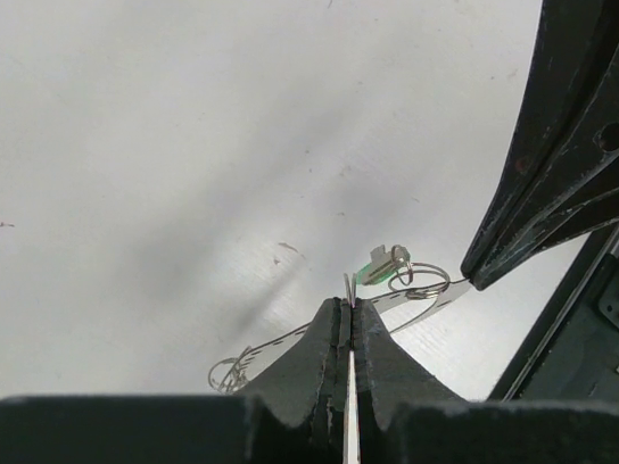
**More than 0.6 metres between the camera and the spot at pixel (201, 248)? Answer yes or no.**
no

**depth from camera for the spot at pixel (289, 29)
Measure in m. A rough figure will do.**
0.46

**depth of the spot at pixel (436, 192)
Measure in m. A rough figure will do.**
0.46

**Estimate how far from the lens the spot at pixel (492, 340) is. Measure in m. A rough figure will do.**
0.45

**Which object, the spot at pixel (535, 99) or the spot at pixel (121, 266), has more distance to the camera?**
spot at pixel (121, 266)

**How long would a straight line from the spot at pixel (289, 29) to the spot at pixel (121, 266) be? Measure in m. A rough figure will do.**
0.25

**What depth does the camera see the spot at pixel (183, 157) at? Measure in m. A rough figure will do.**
0.43

